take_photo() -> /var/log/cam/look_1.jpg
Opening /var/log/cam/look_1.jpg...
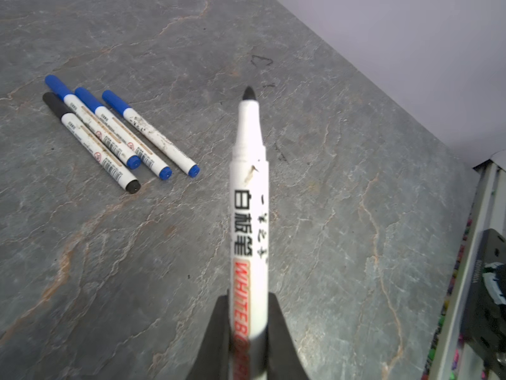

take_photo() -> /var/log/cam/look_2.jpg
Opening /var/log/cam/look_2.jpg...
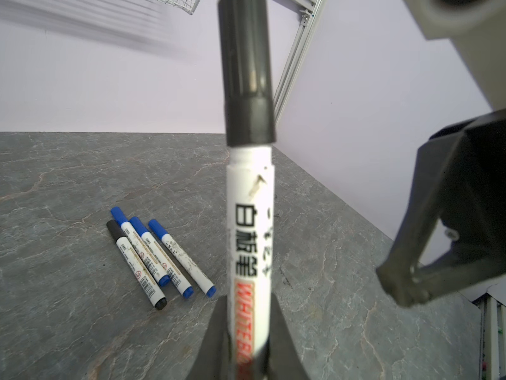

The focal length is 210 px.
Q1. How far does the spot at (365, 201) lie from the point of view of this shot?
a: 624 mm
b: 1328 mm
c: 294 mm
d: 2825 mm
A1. a

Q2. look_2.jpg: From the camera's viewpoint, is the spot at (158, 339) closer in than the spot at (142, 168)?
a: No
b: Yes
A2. b

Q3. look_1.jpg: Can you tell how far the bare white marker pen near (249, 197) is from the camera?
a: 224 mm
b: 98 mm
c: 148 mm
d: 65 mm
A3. d

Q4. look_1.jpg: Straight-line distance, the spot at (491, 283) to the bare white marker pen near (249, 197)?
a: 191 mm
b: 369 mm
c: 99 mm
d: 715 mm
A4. b

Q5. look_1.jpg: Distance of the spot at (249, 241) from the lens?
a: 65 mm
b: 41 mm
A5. a

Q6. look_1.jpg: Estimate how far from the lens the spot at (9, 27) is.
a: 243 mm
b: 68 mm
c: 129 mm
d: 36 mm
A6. a

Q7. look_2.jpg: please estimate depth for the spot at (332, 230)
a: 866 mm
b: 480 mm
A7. b

